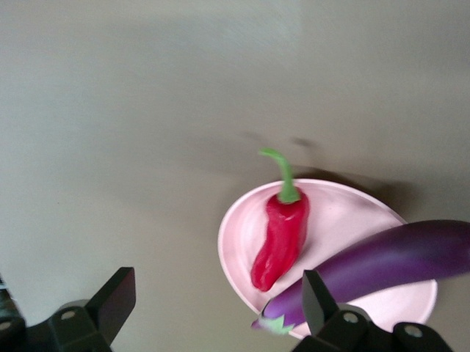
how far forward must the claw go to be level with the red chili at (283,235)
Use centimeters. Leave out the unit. 8.1
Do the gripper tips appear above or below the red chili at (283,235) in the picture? Below
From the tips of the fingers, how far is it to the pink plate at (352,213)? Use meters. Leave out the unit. 0.143
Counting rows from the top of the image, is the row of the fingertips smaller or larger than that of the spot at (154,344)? Smaller
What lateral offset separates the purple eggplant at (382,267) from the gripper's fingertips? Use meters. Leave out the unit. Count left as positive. -0.113
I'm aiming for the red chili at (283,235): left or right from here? right
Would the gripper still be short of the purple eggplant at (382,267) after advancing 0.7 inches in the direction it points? Yep
